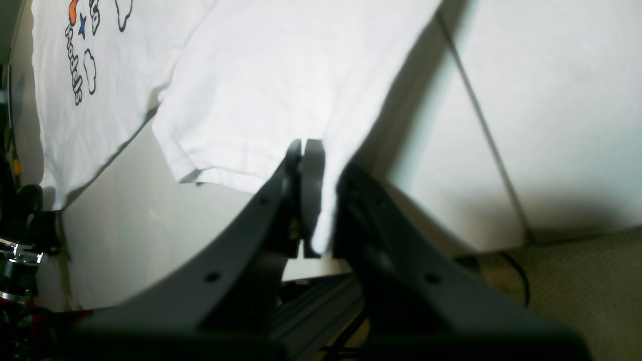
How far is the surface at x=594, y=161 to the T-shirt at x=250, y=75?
About 147 mm, straight-line.
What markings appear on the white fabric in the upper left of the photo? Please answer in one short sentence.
The fabric bears dark lettering, cloud outlines, a blue star and an orange shape.
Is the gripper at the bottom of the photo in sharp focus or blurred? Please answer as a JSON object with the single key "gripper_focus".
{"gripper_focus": "blurred"}
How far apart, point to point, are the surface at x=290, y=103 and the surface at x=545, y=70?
Straight line: 99 mm.
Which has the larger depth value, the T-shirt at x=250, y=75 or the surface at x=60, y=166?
That's the surface at x=60, y=166.
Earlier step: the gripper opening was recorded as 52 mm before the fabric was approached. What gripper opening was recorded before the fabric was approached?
52 mm
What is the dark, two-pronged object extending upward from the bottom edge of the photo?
A robot gripper
